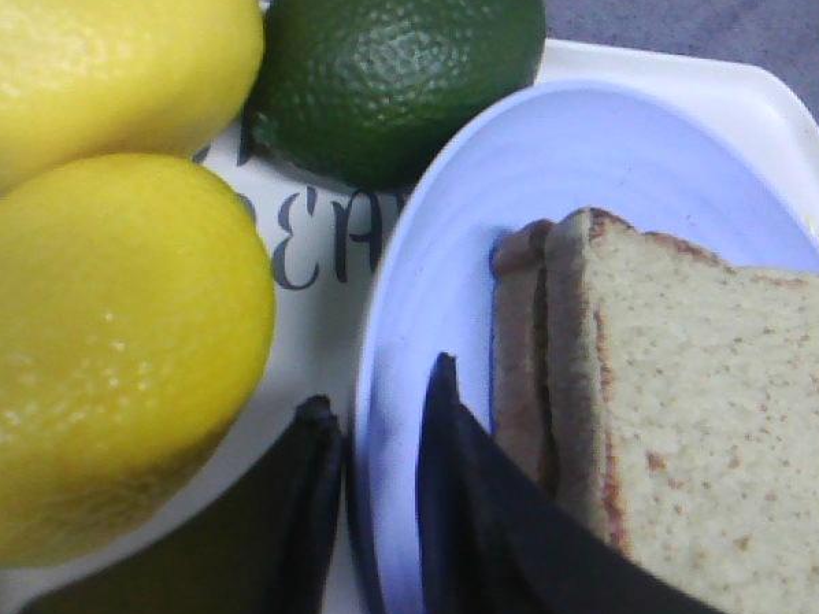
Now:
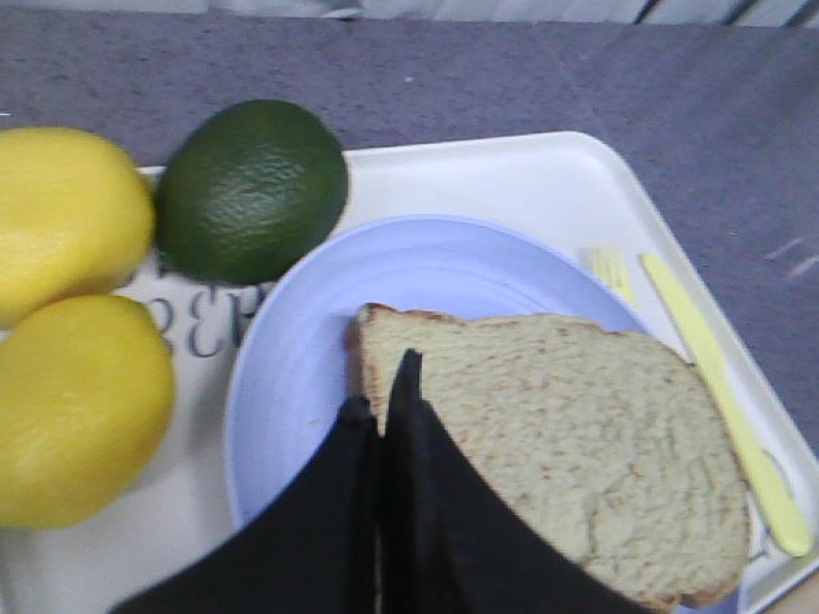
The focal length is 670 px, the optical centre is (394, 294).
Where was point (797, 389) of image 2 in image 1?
out of view
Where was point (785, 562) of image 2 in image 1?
out of view
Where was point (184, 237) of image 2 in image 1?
[300, 91]
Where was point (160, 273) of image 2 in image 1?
[243, 155]
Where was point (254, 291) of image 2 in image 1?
[366, 203]
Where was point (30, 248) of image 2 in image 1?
[68, 42]
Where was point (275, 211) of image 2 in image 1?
[454, 69]
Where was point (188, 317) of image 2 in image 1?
[277, 227]
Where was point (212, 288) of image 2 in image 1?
[312, 191]
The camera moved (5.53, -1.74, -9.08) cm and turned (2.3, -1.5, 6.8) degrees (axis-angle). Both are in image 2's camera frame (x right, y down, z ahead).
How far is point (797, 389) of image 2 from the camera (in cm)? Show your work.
In image 1: out of view, so can't triangulate
Depth ≈ 41.7 cm
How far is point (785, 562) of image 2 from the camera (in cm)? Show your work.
In image 1: out of view, so can't triangulate
Depth ≈ 33.5 cm
